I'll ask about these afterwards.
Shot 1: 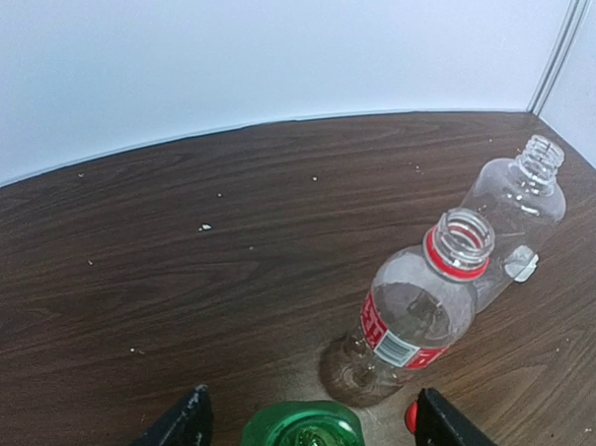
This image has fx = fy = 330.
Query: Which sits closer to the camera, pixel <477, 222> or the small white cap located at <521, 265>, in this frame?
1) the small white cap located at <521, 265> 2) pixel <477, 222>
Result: 2
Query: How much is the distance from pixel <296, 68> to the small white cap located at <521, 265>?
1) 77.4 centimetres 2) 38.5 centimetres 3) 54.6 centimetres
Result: 2
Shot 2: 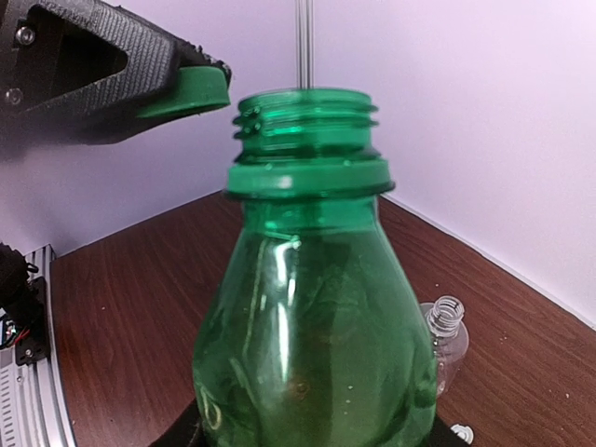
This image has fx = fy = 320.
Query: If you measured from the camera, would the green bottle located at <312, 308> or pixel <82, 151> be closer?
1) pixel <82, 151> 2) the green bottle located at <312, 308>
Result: 2
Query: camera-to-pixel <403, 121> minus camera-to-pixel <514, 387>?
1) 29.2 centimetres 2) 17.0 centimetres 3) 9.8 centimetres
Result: 1
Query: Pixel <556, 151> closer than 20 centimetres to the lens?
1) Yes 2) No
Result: 2
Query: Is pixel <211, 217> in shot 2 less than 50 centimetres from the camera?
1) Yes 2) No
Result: 2
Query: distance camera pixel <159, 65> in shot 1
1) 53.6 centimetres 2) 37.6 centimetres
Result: 2
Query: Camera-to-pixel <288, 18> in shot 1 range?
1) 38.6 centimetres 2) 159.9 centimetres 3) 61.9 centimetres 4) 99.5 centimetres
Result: 1
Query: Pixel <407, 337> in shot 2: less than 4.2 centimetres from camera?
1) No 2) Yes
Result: 1
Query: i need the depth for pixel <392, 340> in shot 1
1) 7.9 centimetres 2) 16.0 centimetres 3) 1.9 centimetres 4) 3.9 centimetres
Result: 2
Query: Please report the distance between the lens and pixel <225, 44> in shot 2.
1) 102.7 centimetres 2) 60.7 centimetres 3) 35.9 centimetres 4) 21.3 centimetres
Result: 2
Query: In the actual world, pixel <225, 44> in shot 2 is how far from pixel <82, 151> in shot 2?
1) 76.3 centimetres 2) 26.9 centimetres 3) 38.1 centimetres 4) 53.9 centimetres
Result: 3
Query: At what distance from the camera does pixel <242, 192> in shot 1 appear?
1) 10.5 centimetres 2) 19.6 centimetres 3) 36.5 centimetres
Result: 3
